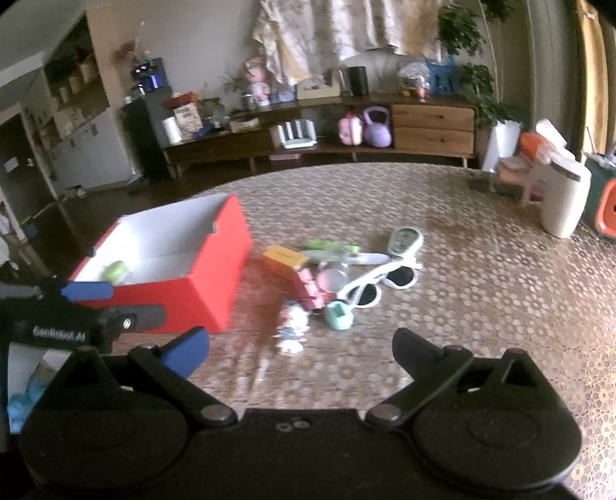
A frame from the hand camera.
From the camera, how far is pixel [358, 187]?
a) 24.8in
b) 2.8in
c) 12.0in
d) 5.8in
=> a)
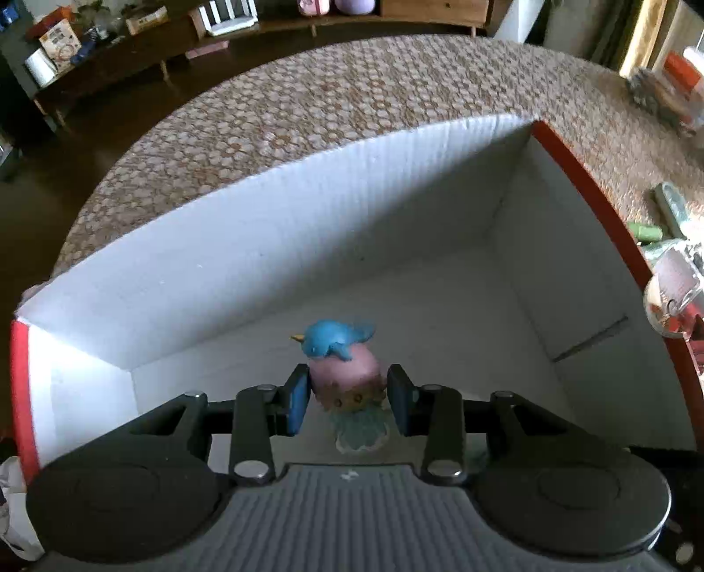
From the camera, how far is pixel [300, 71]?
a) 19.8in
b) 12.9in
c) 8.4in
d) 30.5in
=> b)
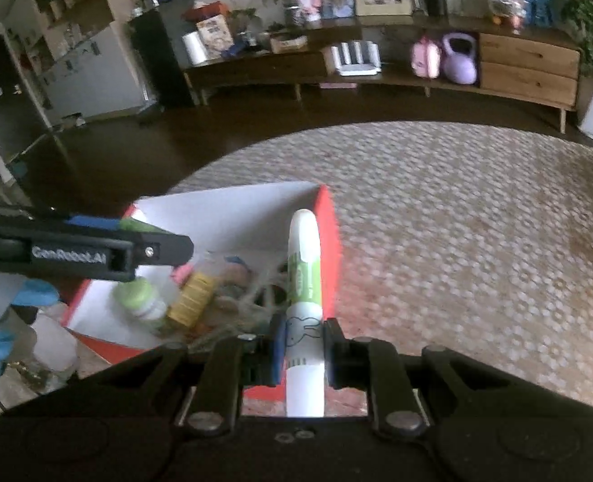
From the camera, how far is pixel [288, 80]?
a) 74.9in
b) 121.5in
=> a)
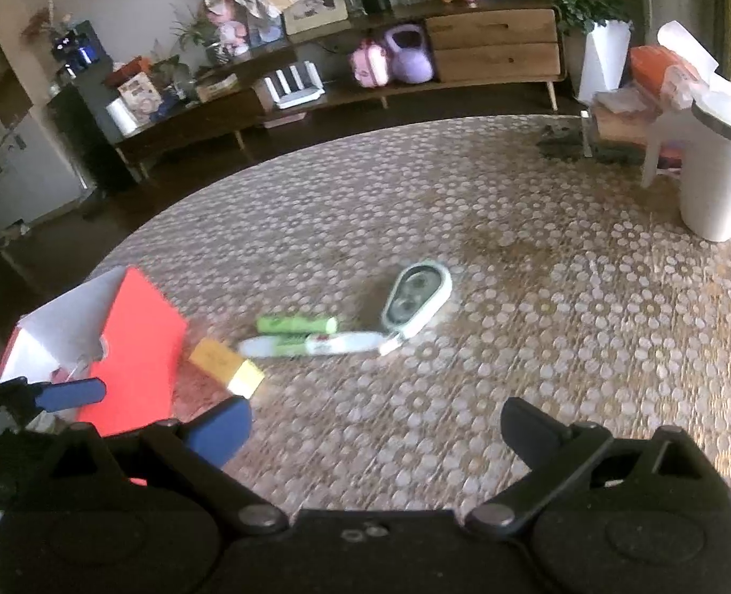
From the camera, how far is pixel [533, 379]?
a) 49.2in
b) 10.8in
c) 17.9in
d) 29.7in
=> b)
